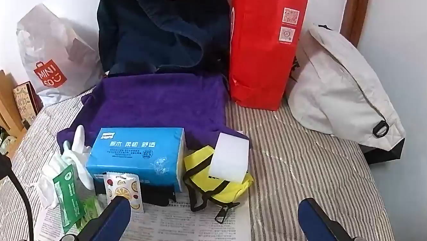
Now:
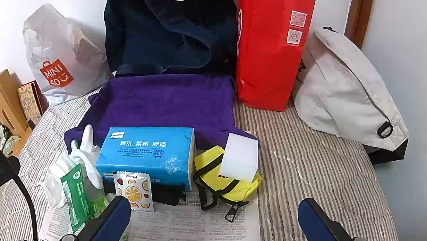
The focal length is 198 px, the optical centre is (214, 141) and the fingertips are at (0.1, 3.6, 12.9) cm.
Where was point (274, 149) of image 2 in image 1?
[266, 149]
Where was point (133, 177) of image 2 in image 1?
[123, 178]
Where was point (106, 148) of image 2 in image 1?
[96, 149]
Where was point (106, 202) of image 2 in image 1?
[97, 203]
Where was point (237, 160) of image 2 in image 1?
[227, 160]
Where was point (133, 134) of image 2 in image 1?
[123, 135]
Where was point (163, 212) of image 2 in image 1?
[152, 213]
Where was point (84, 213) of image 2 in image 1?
[74, 214]
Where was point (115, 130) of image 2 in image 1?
[105, 131]
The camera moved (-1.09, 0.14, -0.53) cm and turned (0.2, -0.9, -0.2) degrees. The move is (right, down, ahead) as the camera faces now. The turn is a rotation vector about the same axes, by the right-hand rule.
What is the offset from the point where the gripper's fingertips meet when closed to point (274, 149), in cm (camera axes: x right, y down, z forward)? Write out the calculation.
Same point in image 1: (266, 149)
Lens distortion: small
Without the rotation = (266, 149) rotated by (-0.2, 0.9, 0.2) degrees = (269, 150)
Disparity in x = 269 - 274 = -5 px, too small to triangulate
Estimated depth: about 36.3 cm
Right of the camera: about 11.4 cm
Down from the camera: about 1.4 cm
From the fingertips = (right, down, depth) - fingertips = (11.4, 1.4, 36.3) - (0.1, 3.6, 12.9) = (11.3, -2.2, 23.4) cm
If I closed now, would that point be between the fingertips? no
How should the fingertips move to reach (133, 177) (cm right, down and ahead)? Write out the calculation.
Same point in image 1: (123, 178)
Lens distortion: too large to triangulate
Estimated depth: about 27.2 cm
Right of the camera: about -12.0 cm
Down from the camera: about 5.3 cm
From the fingertips = (right, down, depth) - fingertips = (-12.0, 5.3, 27.2) - (0.1, 3.6, 12.9) = (-12.1, 1.7, 14.3) cm
If I closed now, would that point be between the fingertips? no
